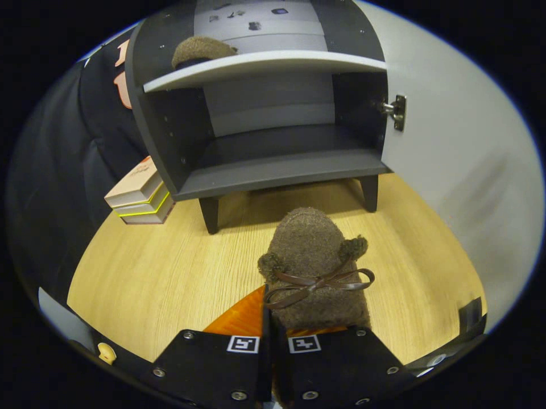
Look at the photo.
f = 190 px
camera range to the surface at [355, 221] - 6 inches.
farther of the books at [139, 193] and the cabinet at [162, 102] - The books.
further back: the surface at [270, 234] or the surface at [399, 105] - The surface at [270, 234].
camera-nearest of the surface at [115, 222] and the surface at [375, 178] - The surface at [375, 178].
